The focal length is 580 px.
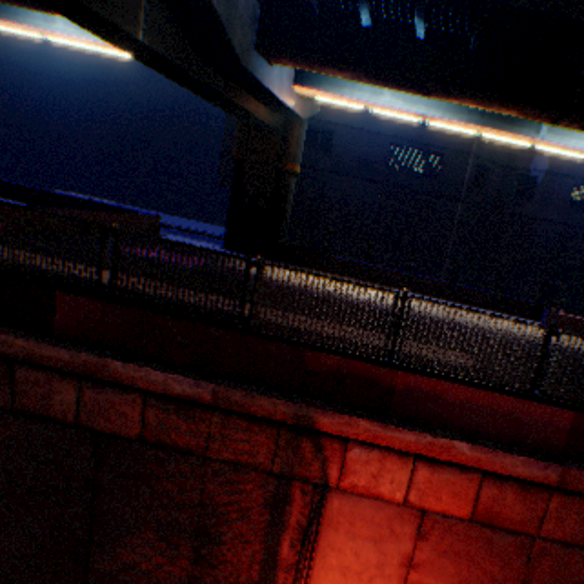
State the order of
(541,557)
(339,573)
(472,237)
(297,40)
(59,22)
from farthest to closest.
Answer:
1. (472,237)
2. (59,22)
3. (297,40)
4. (339,573)
5. (541,557)

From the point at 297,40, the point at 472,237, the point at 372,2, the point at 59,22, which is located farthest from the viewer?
the point at 472,237

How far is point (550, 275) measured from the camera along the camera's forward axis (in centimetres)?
3941

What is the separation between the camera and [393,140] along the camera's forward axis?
134 ft

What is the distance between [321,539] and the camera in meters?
10.0

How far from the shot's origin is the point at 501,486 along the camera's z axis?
9.16 meters

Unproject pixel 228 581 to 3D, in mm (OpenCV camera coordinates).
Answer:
(-1225, 5514, 10565)

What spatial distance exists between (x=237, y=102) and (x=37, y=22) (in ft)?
33.0

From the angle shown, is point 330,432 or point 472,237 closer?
point 330,432

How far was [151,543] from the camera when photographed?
10.8 m

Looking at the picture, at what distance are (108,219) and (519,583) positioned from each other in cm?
2477

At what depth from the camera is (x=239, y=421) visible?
10.1 meters

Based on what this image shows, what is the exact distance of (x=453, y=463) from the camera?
932cm

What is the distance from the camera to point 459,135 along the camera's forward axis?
39.9 m

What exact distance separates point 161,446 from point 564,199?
118ft

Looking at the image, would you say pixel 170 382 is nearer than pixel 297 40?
Yes

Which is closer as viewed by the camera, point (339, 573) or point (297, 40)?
point (339, 573)

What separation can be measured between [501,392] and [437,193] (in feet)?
108

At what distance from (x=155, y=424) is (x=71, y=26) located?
23117 millimetres

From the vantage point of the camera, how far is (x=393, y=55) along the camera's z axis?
66.4ft

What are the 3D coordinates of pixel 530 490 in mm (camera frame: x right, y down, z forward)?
(4059, 3355, 9049)

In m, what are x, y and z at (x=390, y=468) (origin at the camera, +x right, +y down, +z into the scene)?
(1.70, 3.06, 9.59)

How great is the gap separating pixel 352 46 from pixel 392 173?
21168mm
